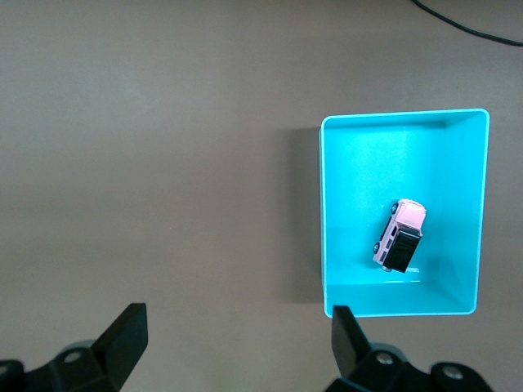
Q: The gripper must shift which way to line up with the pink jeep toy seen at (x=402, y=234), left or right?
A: right
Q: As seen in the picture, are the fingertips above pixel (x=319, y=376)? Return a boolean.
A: true
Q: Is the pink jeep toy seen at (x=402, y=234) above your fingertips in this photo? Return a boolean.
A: true
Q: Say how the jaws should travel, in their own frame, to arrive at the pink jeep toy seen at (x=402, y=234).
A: right by 24.9 cm / down by 4.6 cm / forward by 36.3 cm
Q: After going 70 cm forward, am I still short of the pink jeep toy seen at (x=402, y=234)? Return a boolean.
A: false
